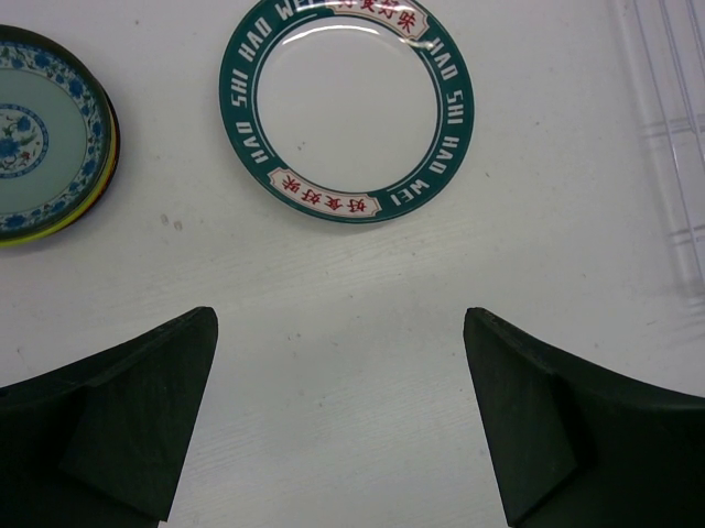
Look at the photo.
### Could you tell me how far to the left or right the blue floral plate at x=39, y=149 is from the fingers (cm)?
From here, 21.8 centimeters left.

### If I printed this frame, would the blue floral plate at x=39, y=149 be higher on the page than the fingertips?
Yes.

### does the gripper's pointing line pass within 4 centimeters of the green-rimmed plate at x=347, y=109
No

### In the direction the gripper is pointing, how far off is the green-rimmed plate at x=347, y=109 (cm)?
Around 25.4 centimeters to go.

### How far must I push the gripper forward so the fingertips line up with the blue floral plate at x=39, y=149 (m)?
Around 0.174 meters forward.

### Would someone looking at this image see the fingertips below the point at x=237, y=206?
Yes.

